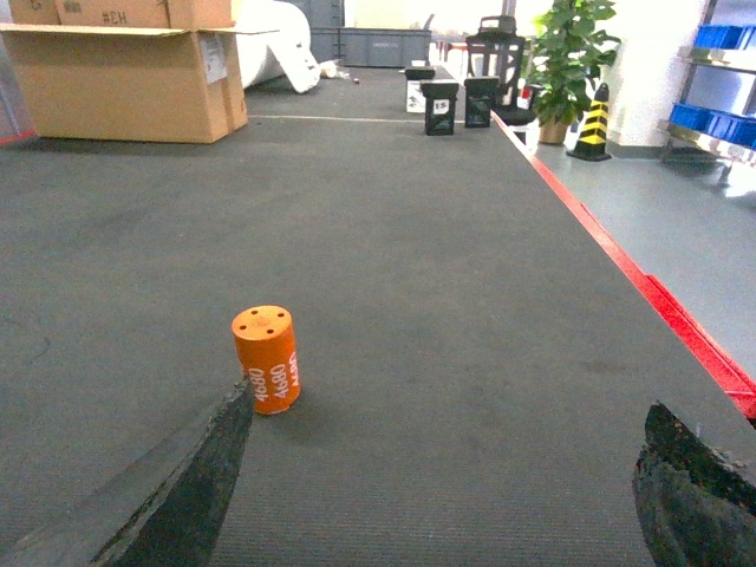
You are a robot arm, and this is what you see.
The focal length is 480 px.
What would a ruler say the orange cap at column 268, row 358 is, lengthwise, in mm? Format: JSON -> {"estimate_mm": 88}
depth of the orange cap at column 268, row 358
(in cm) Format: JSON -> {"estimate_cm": 35.3}
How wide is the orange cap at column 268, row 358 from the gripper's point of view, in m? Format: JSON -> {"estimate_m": 0.041}
